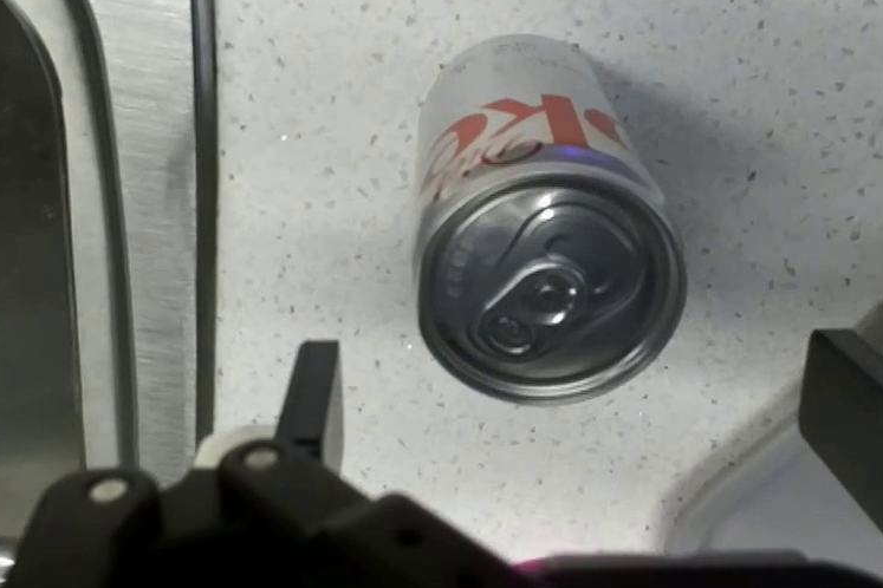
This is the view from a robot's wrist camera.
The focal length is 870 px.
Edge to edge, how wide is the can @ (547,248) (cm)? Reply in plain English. It measures about 4.5 centimetres.
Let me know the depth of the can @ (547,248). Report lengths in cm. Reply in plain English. Its depth is about 15.9 centimetres.
